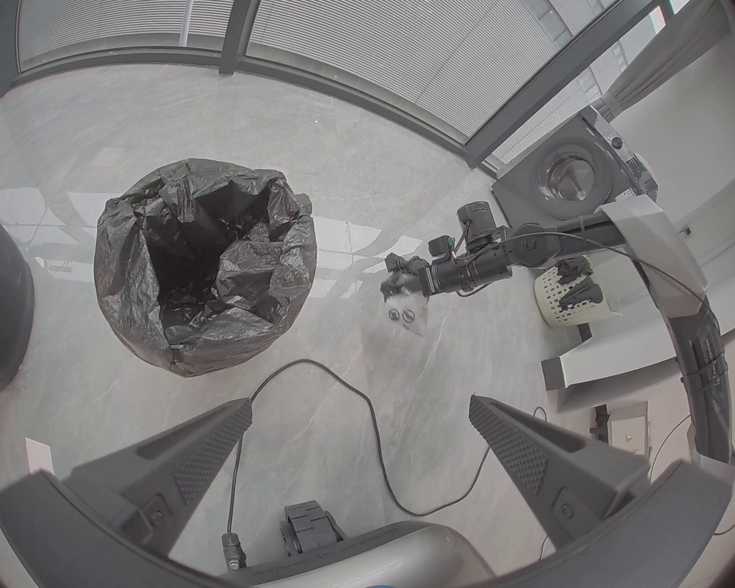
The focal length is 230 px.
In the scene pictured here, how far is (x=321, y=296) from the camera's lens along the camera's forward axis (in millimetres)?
507

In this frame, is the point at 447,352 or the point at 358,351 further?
the point at 447,352

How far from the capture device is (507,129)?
3.509 ft

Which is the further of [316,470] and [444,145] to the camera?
[444,145]

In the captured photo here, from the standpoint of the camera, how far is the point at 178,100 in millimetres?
479

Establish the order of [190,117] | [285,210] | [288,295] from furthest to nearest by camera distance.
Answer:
[190,117] > [285,210] > [288,295]

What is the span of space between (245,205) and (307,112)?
81.4 cm

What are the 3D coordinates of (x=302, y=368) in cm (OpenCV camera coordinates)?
(-12.5, 14.5, 43.1)

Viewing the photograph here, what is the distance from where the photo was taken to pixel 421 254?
0.731m

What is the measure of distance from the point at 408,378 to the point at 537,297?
3.214 ft

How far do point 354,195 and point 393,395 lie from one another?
572mm

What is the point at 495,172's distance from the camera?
147.5 centimetres

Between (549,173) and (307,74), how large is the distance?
1369 mm

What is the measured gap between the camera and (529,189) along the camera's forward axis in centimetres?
112.0

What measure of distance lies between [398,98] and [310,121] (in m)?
0.626

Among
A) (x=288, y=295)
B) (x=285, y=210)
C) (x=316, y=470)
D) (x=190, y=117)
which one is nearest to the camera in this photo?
(x=288, y=295)

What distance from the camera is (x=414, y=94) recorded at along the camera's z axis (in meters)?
0.997

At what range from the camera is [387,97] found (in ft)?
3.285

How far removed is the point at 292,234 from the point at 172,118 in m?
0.728

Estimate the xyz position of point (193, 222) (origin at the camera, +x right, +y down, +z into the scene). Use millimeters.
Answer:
(-185, -75, 202)

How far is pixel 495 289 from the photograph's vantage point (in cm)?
90.1

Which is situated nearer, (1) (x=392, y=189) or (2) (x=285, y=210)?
(2) (x=285, y=210)

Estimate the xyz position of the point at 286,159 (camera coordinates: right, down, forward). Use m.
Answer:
(-0.239, -0.401, 0.605)
